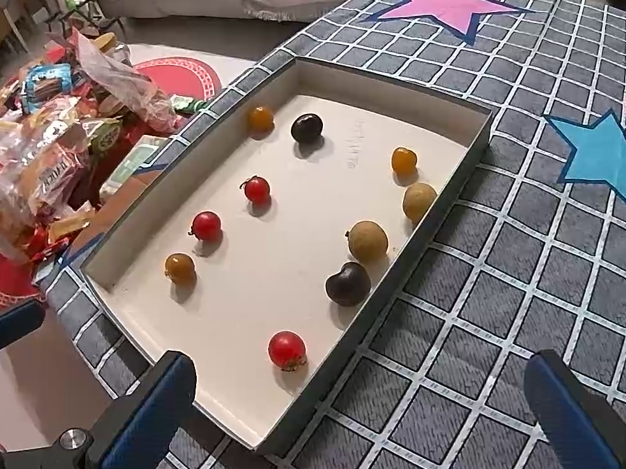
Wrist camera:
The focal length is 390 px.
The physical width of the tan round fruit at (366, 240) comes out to 2.5 centimetres.
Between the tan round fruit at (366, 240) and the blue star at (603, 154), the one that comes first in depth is the tan round fruit.
